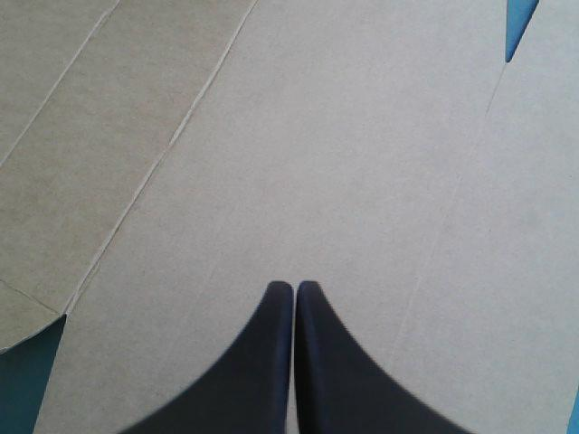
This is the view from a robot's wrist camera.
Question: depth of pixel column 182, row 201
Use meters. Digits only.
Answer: 0.290

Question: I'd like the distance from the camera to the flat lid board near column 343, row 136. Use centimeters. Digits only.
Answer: 30.3

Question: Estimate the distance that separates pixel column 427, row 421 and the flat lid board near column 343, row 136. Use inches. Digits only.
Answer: 9.9

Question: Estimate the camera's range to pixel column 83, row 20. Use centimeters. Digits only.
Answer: 33.3

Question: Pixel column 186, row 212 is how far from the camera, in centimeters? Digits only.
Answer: 28.8

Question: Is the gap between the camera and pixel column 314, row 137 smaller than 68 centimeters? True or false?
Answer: true

